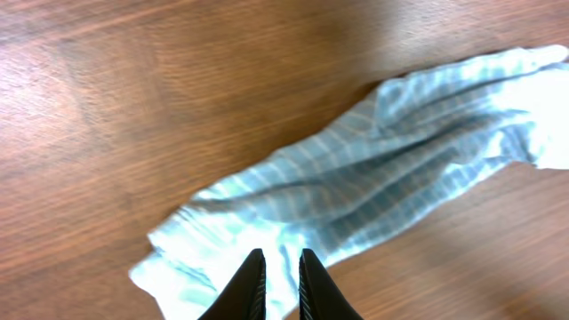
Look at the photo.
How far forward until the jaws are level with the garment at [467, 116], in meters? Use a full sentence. The forward offset of the garment at [467, 116] from the gripper's fingertips along the gripper's pointing direction is 0.112 meters.
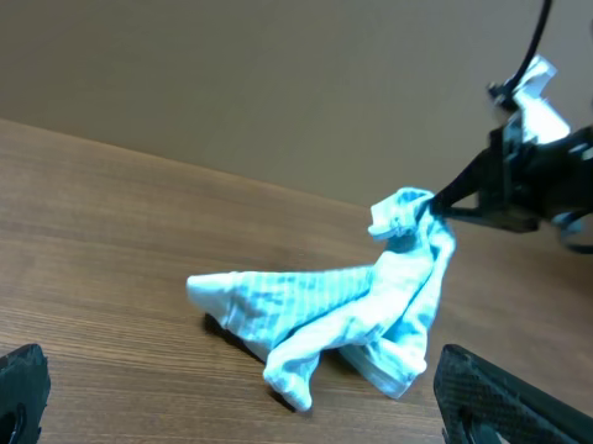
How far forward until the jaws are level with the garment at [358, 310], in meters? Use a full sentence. The forward offset of the garment at [358, 310] from the gripper's fingertips along the gripper's pointing direction is 0.188 meters.
